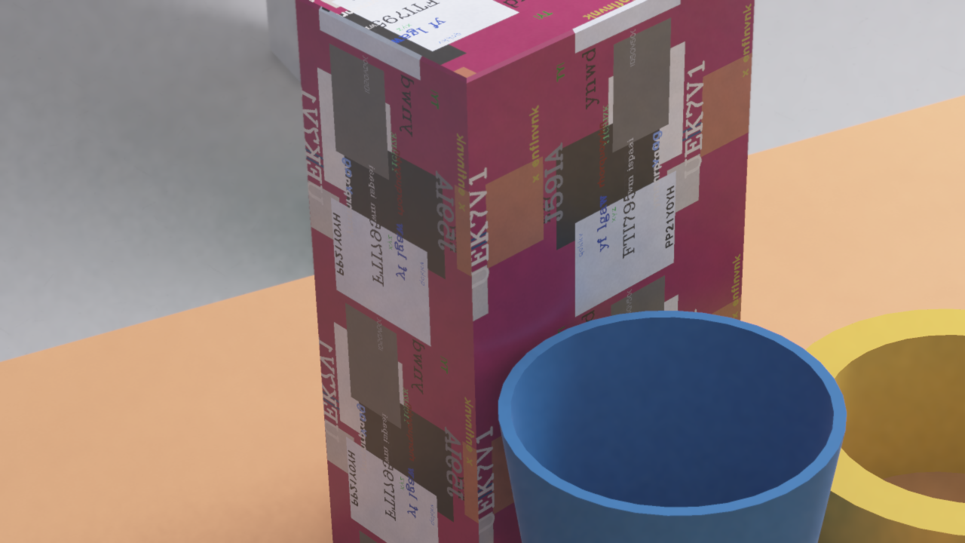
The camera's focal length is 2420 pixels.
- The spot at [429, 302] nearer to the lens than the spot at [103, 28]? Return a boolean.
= True
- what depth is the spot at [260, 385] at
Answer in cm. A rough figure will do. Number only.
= 74
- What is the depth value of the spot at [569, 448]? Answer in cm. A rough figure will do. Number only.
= 61
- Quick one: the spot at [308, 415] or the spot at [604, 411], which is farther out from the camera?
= spot at [308, 415]
